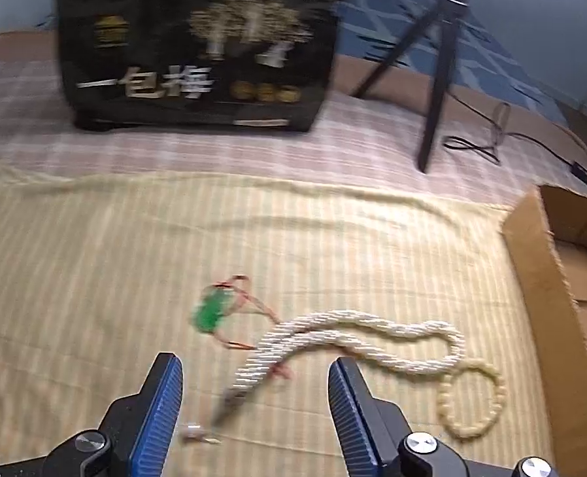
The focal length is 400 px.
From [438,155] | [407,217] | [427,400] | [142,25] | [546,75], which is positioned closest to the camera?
[427,400]

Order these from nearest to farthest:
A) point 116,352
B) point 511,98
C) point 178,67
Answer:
point 116,352
point 178,67
point 511,98

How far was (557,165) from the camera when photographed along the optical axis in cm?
49.9

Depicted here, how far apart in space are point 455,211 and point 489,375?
0.156 m

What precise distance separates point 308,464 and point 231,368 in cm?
7.3

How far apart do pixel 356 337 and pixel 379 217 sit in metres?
0.110

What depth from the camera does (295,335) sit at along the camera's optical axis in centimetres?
24.3

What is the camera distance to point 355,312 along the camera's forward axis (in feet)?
0.868

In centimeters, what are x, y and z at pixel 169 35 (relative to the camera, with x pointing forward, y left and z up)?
(28.4, 9.5, 16.5)

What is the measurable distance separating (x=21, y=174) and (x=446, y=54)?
1.302 ft

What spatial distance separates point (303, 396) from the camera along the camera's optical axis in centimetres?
22.7

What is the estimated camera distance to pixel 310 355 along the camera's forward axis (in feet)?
0.802

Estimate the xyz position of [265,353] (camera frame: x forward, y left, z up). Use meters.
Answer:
(0.226, 0.015, -0.066)

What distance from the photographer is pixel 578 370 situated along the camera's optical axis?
0.224 meters

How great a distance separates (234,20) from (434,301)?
0.267 m

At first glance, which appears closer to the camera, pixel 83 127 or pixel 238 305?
pixel 238 305

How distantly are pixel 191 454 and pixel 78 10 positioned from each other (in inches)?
12.72

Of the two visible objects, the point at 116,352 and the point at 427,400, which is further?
the point at 427,400

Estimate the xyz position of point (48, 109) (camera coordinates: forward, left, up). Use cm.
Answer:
(33.1, 23.7, 13.2)

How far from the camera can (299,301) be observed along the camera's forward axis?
0.267 m

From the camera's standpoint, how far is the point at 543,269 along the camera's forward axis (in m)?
0.282

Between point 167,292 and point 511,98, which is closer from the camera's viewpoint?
point 167,292

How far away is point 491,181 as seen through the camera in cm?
41.5
